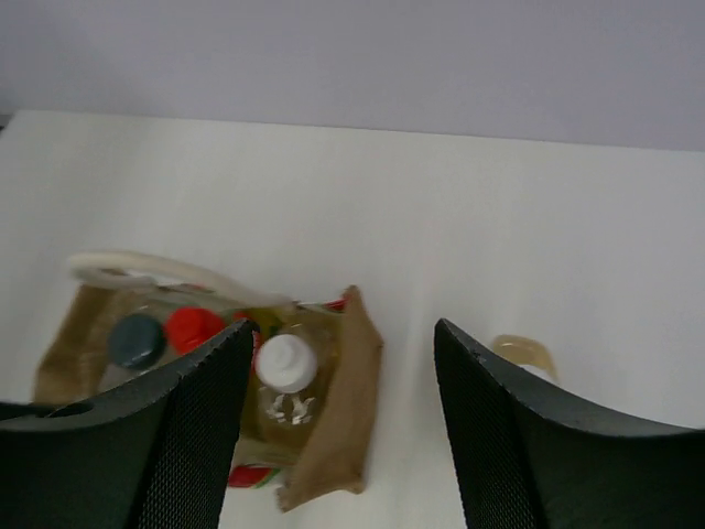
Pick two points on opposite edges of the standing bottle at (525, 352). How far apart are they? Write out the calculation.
Physical span ≈ 3.8 cm
Edges: (496, 337), (555, 368)
Apparent span = √((555 − 496)² + (368 − 337)²) = 67 px
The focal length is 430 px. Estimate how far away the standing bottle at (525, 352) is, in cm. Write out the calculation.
Depth = focal length × physical span ÷ apparent span = 430 × 3.8 ÷ 67 = 24.4 cm
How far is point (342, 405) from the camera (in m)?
0.295
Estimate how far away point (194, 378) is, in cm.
9.4
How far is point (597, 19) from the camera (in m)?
0.362
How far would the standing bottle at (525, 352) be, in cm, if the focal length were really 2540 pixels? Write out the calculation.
Depth = focal length × physical span ÷ apparent span = 2540 × 3.8 ÷ 67 = 144.1 cm
